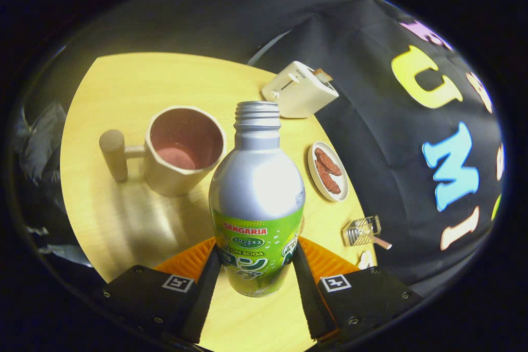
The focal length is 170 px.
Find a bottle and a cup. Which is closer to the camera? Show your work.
Bottle: at (256, 196), depth ≈ 8.5 cm
Cup: at (181, 151), depth ≈ 22.6 cm
Depths: 8.5 < 22.6
Answer: bottle
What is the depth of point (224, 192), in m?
0.089
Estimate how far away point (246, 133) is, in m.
0.090
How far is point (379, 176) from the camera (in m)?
0.553
